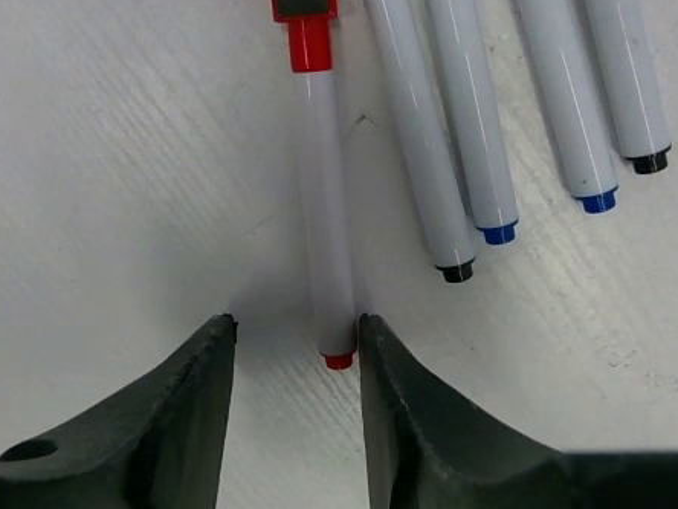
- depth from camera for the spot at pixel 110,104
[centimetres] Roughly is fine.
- It's about 14 cm away.
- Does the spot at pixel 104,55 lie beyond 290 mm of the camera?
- no
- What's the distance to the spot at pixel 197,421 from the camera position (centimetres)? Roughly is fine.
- Maybe 10 cm.
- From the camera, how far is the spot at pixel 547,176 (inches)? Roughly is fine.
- About 5 in.
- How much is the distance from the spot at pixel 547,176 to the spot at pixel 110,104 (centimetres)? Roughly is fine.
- Straight line: 10 cm.
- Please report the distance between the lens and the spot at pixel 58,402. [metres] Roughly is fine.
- I'd say 0.16 m.
